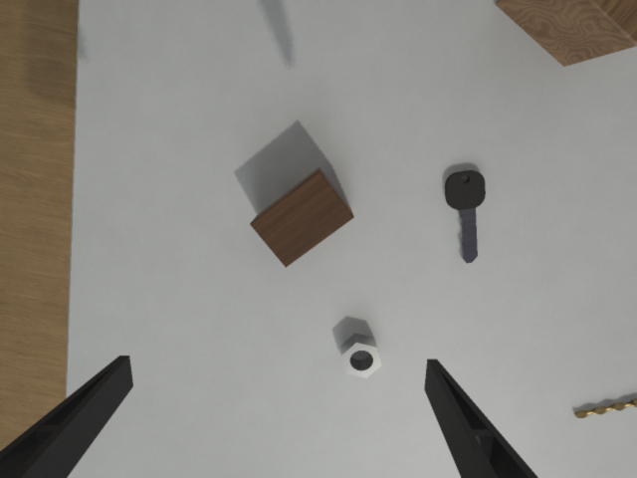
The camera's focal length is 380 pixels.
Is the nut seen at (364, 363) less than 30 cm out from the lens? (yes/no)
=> Yes
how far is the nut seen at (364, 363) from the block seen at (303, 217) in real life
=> ~9.2 cm
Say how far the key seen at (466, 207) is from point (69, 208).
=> roughly 96.9 cm
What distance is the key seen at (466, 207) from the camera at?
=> About 18.5 cm.
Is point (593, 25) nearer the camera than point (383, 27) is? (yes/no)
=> Yes
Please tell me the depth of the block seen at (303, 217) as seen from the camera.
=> About 17.0 cm.
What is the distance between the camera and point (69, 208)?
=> The camera is 89.3 cm from point (69, 208).
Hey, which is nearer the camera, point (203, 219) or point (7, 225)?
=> Point (203, 219) is nearer.
